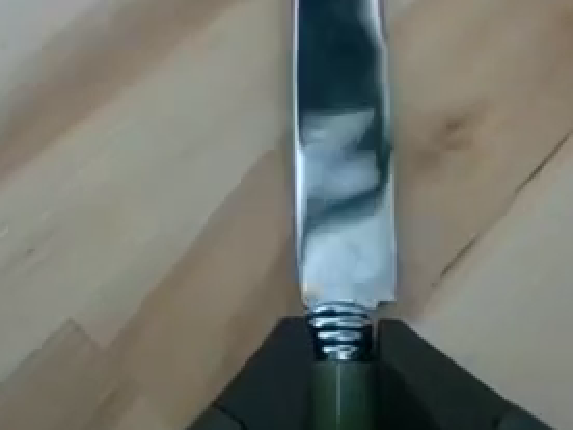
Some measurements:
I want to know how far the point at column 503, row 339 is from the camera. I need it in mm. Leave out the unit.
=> 114
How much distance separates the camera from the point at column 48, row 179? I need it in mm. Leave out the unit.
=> 122
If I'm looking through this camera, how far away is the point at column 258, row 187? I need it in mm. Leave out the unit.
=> 122
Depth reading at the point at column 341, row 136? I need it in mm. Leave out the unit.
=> 119
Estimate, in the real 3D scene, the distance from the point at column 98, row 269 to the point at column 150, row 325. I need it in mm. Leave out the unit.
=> 14
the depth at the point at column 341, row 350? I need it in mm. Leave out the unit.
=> 105
